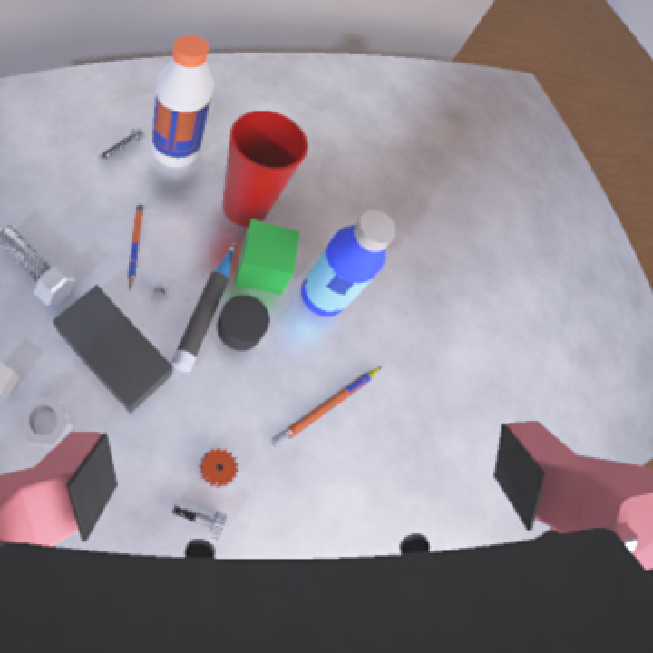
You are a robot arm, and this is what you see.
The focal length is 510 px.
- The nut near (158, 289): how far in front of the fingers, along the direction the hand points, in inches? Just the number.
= 13.3
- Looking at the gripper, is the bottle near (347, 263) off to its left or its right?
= right
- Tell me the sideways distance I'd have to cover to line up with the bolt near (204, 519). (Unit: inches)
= 3.1 to the left
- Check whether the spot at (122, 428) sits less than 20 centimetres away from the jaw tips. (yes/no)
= No
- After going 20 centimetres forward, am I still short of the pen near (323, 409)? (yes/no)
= Yes
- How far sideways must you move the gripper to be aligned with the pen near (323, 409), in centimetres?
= 2.0 to the right
